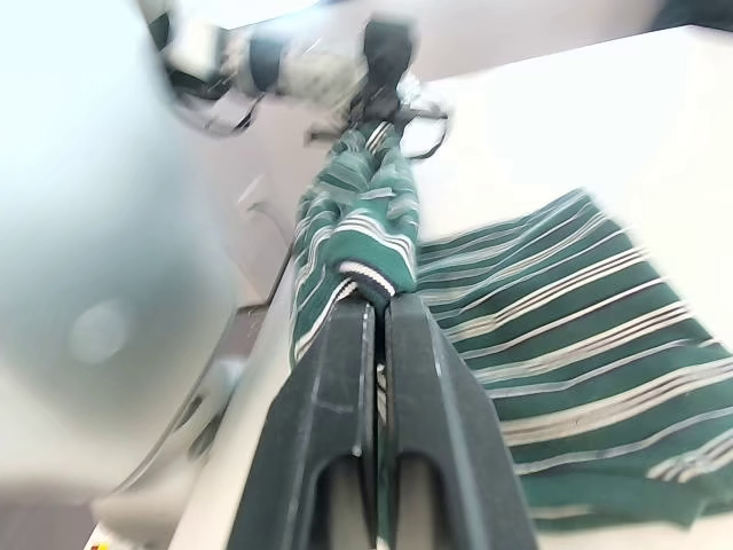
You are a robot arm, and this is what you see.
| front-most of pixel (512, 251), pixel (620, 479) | pixel (620, 479) |
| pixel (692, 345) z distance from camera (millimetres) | 178 |
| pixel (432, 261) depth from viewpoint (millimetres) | 303 |
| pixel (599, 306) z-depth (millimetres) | 214 |
